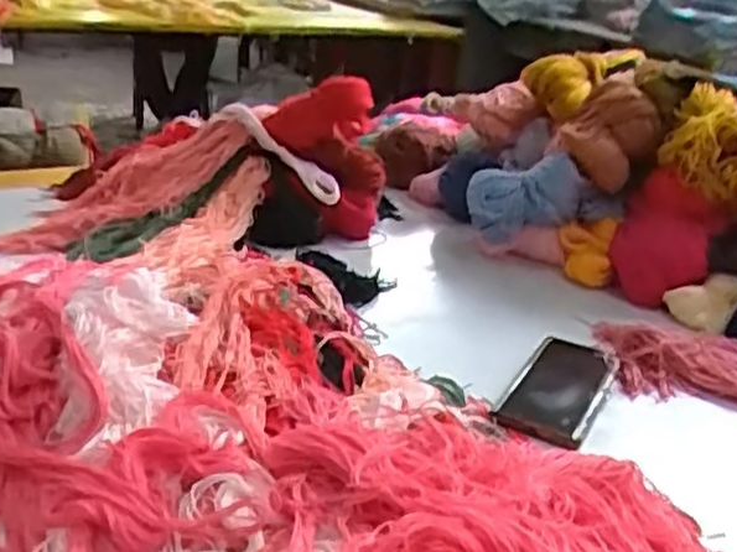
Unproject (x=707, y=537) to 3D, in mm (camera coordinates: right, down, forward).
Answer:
(233, 180, 564)

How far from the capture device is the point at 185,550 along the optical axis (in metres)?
0.461

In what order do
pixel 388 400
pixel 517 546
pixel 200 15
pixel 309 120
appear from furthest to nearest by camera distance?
pixel 200 15 > pixel 309 120 > pixel 388 400 > pixel 517 546

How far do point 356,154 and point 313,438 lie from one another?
552 millimetres

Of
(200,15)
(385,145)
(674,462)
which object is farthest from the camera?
(200,15)

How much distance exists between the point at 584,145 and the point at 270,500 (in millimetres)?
613

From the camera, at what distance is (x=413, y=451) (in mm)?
503

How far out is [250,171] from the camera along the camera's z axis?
101.1cm

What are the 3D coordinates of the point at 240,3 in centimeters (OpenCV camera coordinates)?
(-41.4, -88.7, 267.4)

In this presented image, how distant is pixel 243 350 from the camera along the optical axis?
2.067 feet

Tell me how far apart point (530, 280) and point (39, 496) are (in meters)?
0.626

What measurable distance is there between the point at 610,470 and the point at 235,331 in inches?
11.81

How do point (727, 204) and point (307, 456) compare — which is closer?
point (307, 456)

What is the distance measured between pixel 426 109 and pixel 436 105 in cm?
1.8

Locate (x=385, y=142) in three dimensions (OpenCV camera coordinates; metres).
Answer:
(0.026, -0.198, 1.221)

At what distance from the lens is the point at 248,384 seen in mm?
591

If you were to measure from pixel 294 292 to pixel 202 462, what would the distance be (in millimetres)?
251

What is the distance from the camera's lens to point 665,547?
0.437m

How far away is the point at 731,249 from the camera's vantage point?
0.909m

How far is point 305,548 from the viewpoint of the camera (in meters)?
0.443

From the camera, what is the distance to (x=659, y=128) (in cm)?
96.0

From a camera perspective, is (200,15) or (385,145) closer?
(385,145)

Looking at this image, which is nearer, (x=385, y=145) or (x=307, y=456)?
(x=307, y=456)
